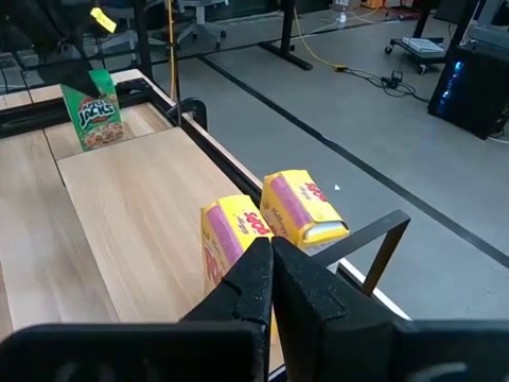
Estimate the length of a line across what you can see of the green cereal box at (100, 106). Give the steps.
True size: about 7.8 cm
Endpoints: (70, 117), (117, 101)
Size in pixels = sqrt((117 - 70)^2 + (117 - 101)^2) = 50 px
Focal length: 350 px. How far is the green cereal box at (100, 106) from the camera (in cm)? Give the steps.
Distance from the camera = focal length * true size / size in pixels = 350 * 7.8 / 50 = 54.6 cm
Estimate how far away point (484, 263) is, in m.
1.577
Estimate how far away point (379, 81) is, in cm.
321.4
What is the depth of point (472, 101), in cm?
245.3
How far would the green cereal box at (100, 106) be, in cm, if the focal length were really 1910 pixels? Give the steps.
Distance from the camera = focal length * true size / size in pixels = 1910 * 7.8 / 50 = 298.0 cm
